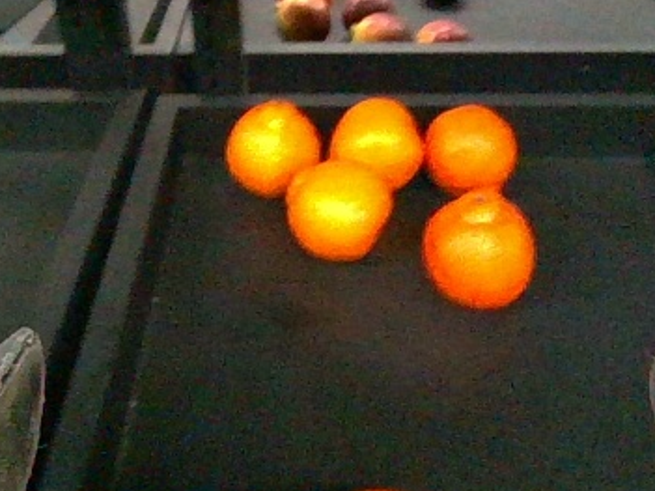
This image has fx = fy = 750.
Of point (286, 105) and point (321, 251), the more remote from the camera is point (286, 105).
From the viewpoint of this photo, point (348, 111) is 782 mm away.
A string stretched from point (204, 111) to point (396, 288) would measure 299 mm.
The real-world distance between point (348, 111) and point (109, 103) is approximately 260 mm.
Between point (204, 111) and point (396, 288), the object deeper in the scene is point (204, 111).
